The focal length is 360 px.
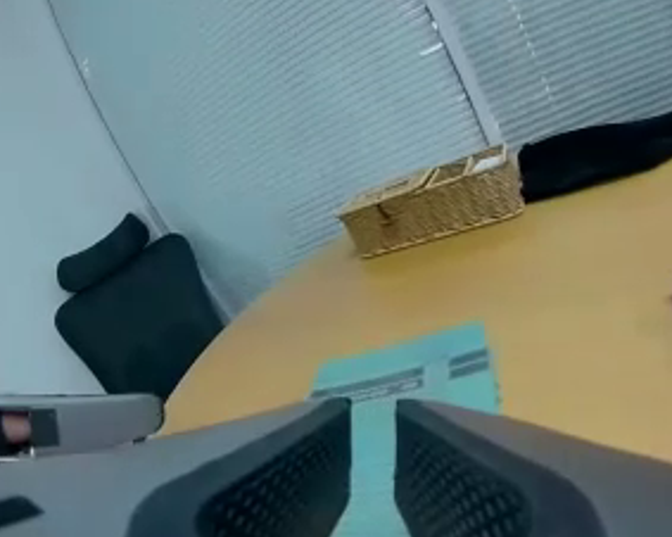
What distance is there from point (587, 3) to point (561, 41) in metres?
0.11

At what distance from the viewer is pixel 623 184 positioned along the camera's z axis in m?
0.39

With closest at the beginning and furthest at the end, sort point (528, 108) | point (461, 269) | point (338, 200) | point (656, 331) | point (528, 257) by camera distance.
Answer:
point (656, 331), point (528, 257), point (461, 269), point (528, 108), point (338, 200)

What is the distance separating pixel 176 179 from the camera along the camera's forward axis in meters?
1.05

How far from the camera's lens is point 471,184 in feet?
1.58

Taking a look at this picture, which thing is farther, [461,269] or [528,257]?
[461,269]

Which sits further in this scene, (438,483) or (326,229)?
(326,229)

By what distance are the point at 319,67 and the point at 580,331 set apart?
0.78 m

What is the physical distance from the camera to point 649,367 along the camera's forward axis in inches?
7.67

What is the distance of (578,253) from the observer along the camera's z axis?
0.34 m

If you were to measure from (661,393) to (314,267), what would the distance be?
0.64 m

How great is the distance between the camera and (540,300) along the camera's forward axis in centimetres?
31.8

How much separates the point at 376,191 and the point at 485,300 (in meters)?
0.35

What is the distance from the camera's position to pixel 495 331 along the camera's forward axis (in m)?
0.32

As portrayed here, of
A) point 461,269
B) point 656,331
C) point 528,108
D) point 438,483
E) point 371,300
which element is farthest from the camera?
point 528,108

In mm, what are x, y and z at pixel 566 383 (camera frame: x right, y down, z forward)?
(166, 90, 231)

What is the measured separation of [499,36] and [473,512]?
84.8 cm

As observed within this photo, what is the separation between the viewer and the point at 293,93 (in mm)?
823

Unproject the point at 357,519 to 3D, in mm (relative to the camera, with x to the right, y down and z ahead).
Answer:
(10, 156, 205)

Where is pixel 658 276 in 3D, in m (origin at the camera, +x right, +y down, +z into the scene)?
(0.280, 0.017, 0.244)

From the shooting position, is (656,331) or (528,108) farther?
(528,108)

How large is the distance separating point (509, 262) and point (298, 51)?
2.303 feet

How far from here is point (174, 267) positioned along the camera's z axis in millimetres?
1090
